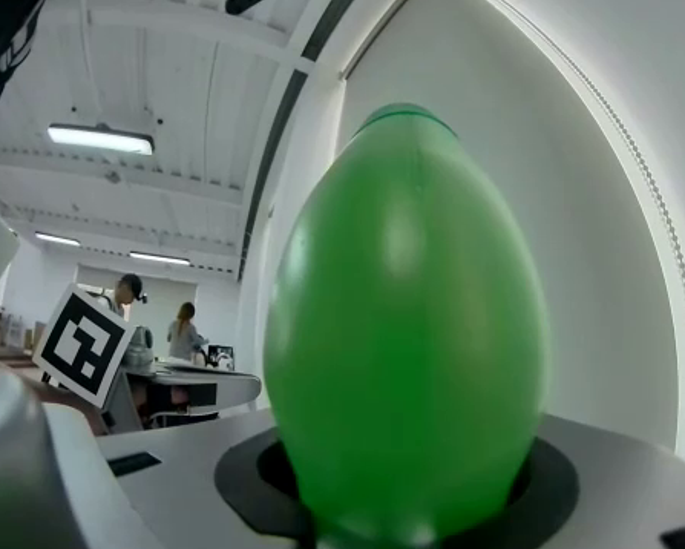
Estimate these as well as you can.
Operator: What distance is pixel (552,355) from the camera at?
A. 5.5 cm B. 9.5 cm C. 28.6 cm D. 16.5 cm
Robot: D.
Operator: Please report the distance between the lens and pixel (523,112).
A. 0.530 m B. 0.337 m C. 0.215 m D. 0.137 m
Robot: C.
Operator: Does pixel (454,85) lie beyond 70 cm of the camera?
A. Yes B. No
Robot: B.
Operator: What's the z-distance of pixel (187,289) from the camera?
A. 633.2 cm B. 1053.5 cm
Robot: A.
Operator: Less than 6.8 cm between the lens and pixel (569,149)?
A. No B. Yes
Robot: A.
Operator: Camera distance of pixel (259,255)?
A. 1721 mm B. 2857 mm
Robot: B.
